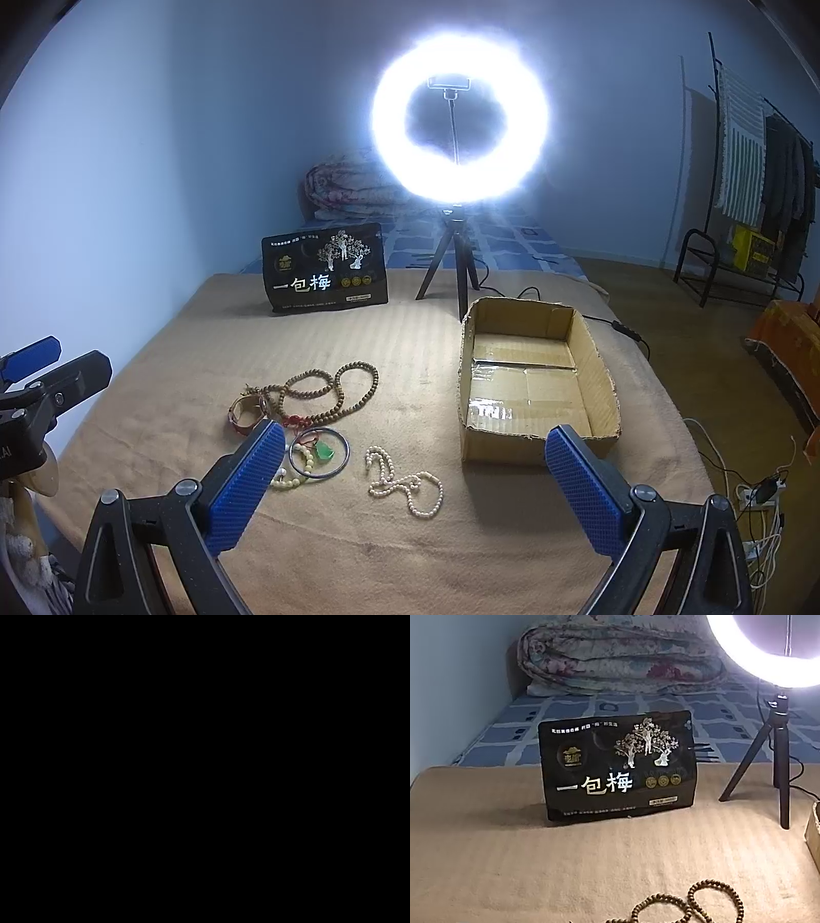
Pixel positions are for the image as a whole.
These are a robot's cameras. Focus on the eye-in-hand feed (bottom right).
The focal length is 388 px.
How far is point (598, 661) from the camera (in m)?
1.225
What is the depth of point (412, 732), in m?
0.649
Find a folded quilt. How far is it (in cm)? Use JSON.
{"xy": [621, 648], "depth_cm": 121.0}
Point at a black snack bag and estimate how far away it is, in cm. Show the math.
Pixel: (618, 767)
Edges: (541, 772), (696, 760)
Apparent span = sqrt((696 - 541)^2 + (772 - 760)^2) = 155 px
Physical span ≈ 24.0 cm
Depth = focal length * physical span / apparent span = 388 * 24.0 / 155 = 60.1 cm
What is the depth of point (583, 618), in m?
1.135
